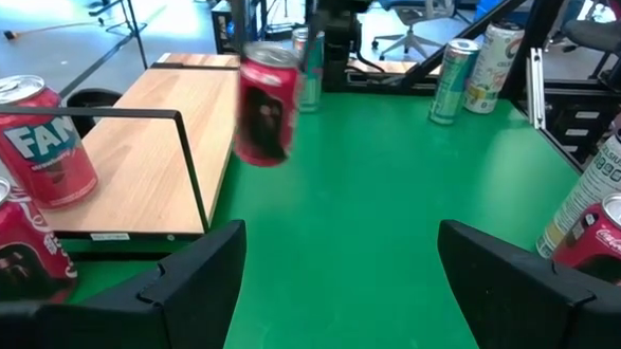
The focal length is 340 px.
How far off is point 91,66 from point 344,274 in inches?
108.77

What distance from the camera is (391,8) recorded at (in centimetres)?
343.3

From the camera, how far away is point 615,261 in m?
0.27

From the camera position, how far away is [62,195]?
0.33m

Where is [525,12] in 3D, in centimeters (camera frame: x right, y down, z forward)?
(40.9, -30.9, 64.6)

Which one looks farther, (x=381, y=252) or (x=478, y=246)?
(x=381, y=252)

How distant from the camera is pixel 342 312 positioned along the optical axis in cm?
33.2

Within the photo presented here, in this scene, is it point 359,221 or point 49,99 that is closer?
point 49,99

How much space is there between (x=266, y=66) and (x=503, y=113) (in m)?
0.60

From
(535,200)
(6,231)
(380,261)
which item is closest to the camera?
(6,231)

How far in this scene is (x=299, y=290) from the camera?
34.8cm

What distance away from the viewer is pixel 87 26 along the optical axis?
3077 millimetres

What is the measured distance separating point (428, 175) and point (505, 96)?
37.1 cm

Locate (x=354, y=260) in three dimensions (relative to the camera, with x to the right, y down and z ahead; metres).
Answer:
(0.050, 0.096, 0.382)

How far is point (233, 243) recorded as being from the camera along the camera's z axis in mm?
92

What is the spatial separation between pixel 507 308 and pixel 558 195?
1.732 feet

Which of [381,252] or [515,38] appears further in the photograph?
[515,38]

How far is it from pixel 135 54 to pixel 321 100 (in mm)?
2534

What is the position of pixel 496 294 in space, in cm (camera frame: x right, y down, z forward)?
(4.3, 2.8, 7.8)

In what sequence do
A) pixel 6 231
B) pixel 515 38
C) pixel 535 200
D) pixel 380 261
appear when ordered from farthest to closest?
pixel 515 38 → pixel 535 200 → pixel 380 261 → pixel 6 231

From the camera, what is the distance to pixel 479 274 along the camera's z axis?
0.277 ft

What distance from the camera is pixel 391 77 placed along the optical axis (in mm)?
738

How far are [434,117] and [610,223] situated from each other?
39.4cm
